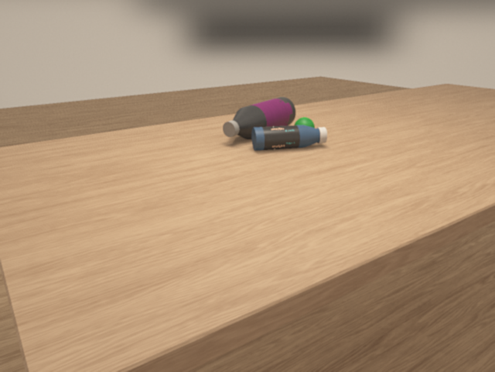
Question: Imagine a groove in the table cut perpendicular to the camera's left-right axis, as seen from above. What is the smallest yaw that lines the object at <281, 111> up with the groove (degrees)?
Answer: 35

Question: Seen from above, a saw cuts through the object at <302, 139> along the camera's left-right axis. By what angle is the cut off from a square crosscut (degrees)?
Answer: 79

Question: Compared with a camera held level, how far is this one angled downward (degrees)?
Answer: 21

